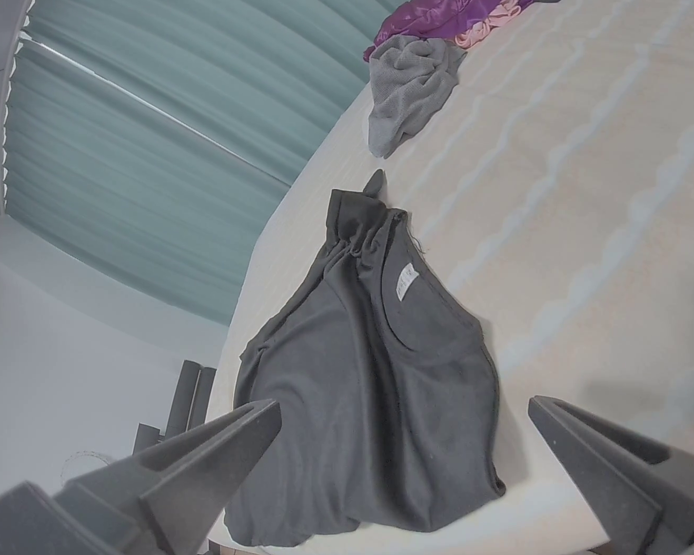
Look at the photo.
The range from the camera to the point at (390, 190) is 35 centimeters.
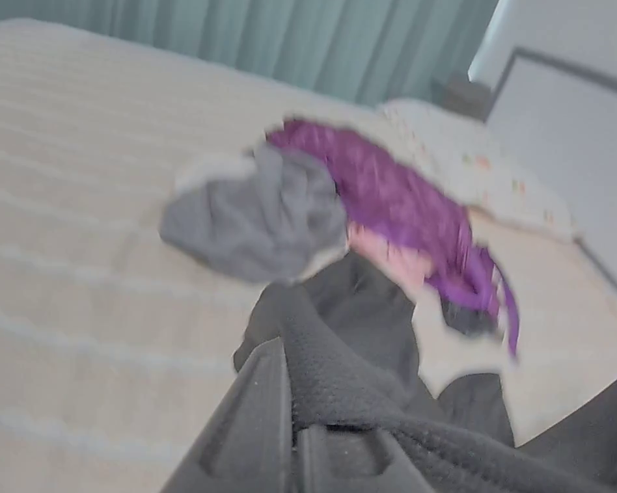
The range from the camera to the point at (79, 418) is 21 centimeters.
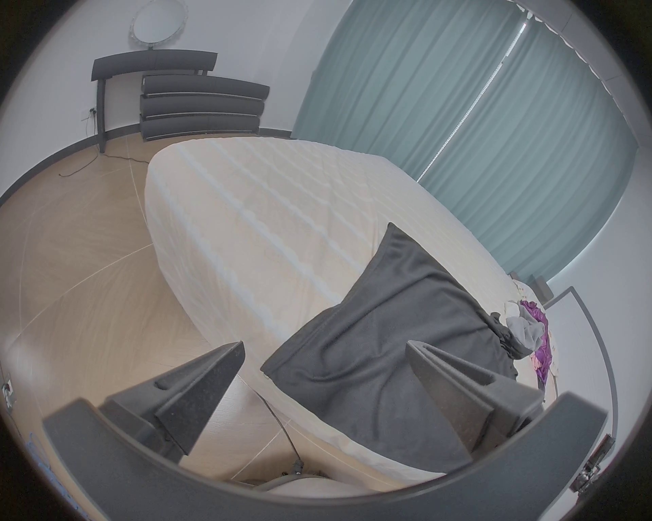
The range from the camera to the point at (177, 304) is 46 centimeters.
